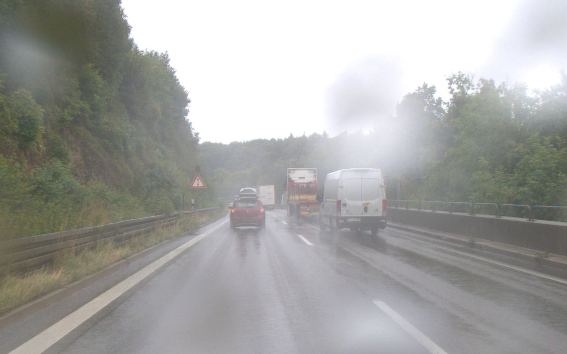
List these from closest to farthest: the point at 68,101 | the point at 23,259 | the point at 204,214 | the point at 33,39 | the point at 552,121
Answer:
the point at 23,259
the point at 552,121
the point at 33,39
the point at 68,101
the point at 204,214

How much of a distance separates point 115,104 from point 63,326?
43655mm

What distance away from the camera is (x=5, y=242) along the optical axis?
31.3ft

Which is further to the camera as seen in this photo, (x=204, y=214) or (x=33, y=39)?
(x=204, y=214)

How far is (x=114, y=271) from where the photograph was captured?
516 inches

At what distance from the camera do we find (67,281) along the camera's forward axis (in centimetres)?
1057

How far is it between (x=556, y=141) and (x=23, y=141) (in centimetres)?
2246

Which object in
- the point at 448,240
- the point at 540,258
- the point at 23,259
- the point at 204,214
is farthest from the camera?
the point at 204,214

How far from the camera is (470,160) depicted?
114ft

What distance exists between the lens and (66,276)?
33.9 feet

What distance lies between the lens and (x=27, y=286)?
8856 millimetres

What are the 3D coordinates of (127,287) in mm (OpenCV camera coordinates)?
(-2611, 1753, 11039)

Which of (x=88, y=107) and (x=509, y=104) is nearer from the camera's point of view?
(x=509, y=104)

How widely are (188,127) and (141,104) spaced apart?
15131 millimetres

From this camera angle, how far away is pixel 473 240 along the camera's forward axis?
68.9ft

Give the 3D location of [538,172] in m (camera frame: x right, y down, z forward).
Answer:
(8.92, -0.15, 23.81)

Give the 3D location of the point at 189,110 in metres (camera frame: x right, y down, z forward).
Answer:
(-6.85, -4.62, 48.69)

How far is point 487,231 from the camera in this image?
2143 centimetres

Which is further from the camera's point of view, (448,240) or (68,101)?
(68,101)

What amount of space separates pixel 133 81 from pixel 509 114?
121 feet

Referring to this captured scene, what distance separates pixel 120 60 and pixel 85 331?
47615 millimetres

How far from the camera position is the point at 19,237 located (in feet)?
33.1

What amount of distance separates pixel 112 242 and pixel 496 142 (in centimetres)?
2701
